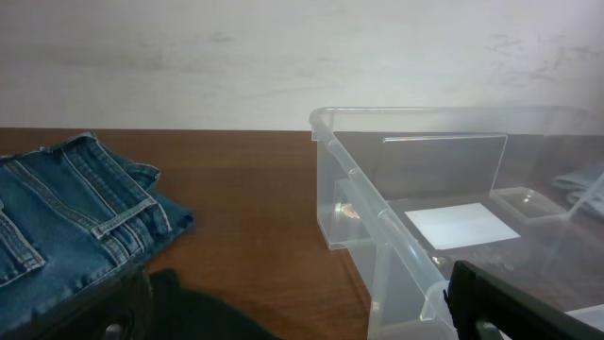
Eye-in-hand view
The cloth at pixel x=192, y=315 is to the right of the end effector, true?
nope
Estimate the distance from the camera to the cloth at pixel x=192, y=315. Answer in a sentence.
The depth of the cloth at pixel x=192, y=315 is 257 mm.
Tell me the sideways distance I'd have to cover to line up with the garment at pixel x=89, y=221. Answer in a sentence.
Measured sideways from the fingers, the position of the garment at pixel x=89, y=221 is 206 mm left.
Say whether the arm needs to shift left or right to align with the container at pixel x=454, y=183. Answer in a sentence.
For alignment with the container at pixel x=454, y=183, the direction of travel is right.
how far do the fingers have to go forward to get to the garment at pixel x=89, y=221
Answer in a sentence.
The gripper's remaining advance to be level with the garment at pixel x=89, y=221 is 171 mm.
Along the approach direction, how far must the gripper still advance to reach the container at pixel x=454, y=183? Answer in a sentence.
Projected onto the approach axis, the distance from the fingertips to the container at pixel x=454, y=183 comes to 316 mm.
